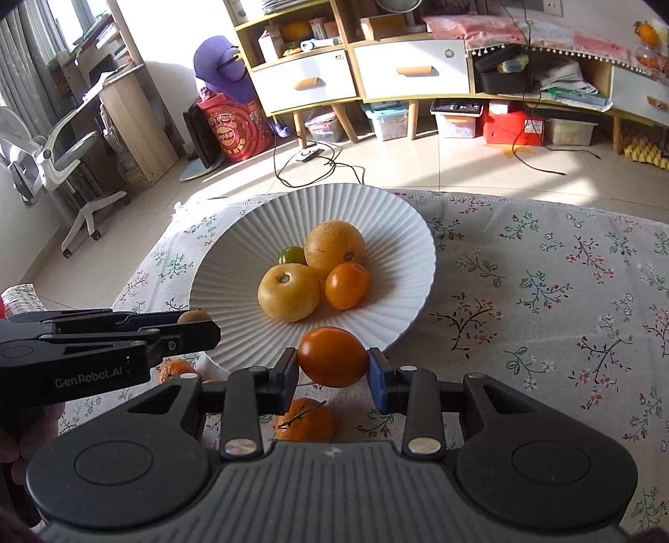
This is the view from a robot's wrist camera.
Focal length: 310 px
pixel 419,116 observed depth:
101.2 centimeters
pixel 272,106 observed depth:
102.4 centimeters
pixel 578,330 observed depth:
17.9 centimeters
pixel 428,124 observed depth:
102.6 centimeters
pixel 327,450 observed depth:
5.4 centimeters
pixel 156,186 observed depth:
149.2 centimeters
